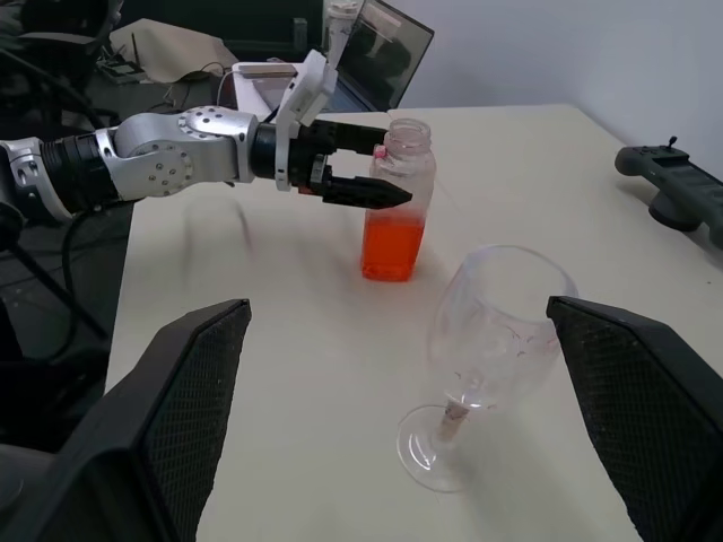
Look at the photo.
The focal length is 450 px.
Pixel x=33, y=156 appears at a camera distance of 13.8 inches.
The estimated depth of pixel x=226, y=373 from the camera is 3.4 inches.
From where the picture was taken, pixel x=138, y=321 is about 15.1 inches away.
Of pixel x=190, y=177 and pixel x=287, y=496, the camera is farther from pixel x=190, y=177.
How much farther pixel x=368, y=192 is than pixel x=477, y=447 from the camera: 2.2 inches.
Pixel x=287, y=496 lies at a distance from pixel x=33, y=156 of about 12.9 inches.
